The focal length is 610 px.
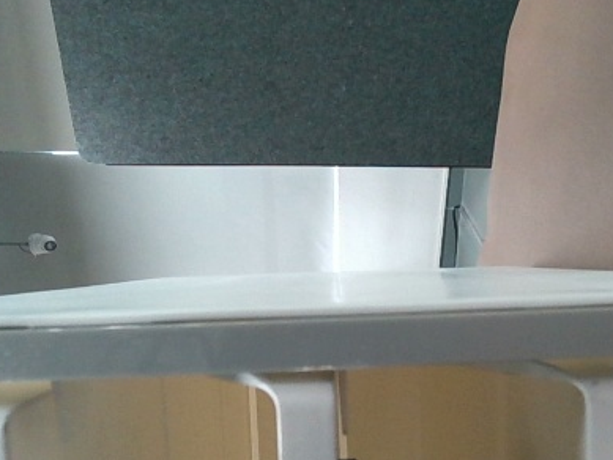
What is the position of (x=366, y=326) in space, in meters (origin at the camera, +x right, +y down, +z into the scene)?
(0.012, 0.019, 0.119)

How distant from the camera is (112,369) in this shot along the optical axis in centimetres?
12.7

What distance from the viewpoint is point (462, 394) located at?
0.735 feet

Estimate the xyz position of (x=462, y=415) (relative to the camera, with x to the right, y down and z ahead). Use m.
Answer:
(0.060, 0.071, 0.224)

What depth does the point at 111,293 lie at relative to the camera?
223 mm

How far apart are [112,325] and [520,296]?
84 mm

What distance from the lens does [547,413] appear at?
16.3 cm

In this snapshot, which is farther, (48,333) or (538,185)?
(538,185)

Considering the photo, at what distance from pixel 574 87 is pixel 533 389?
0.267 m

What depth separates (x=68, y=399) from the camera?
15.4 centimetres

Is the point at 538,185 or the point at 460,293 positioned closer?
the point at 460,293

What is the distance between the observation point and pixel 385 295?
15.1 centimetres

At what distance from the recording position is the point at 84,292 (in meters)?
0.251

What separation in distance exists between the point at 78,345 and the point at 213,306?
2.8 centimetres

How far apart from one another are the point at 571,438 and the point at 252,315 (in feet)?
0.275

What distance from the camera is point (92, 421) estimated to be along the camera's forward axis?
0.544 feet

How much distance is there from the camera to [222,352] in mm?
124

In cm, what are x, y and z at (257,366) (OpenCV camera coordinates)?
(-1.0, 2.8, 12.3)

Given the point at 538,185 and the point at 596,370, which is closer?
the point at 596,370

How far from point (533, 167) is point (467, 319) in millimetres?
373

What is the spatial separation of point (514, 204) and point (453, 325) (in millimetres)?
415
